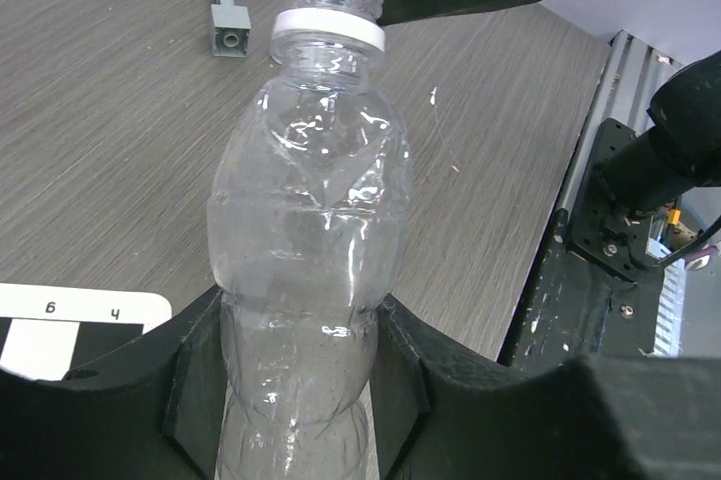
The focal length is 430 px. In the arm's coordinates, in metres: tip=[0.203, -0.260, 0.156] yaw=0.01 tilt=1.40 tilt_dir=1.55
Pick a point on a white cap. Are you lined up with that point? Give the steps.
White cap: pixel (365, 32)
Going straight down, the gripper lands at: (295, 294)
Error right in the image ≈ 0.003 m
Error up in the image ≈ 0.041 m
Image right, in the arm's axes = (cos(yaw), sin(yaw)) = (cos(0.01), sin(0.01)) = (1.000, 0.010)
Image up, in the arm's axes = (-sin(yaw), cos(yaw)) = (-0.010, 1.000)
Move = error right × image right + error up × image up = 0.003 × (1.000, 0.010) + 0.041 × (-0.010, 1.000) = (0.003, 0.041) m
Goal = tip + move = (0.203, -0.260) + (0.003, 0.041) = (0.206, -0.219) m
Distance to move = √(0.003² + 0.041²) = 0.041 m
Lined up (within 0.02 m)? 0.041 ≥ 0.02, so no
